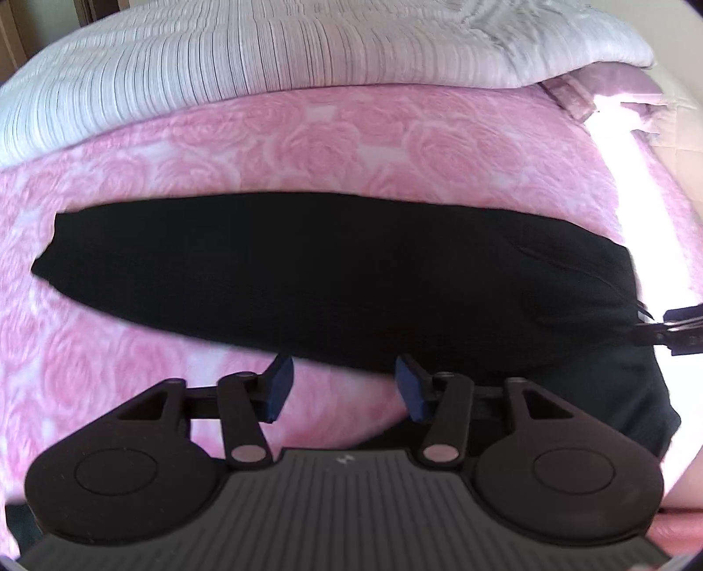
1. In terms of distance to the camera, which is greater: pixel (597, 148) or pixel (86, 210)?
Pixel (597, 148).
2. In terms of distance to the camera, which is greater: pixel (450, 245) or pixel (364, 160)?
Pixel (364, 160).
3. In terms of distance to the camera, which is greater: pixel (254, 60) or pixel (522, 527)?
Pixel (254, 60).
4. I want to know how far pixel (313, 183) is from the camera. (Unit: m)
0.411 meters.
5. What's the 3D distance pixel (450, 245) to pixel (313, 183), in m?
0.189 meters.
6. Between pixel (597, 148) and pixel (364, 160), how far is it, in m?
0.647 meters.
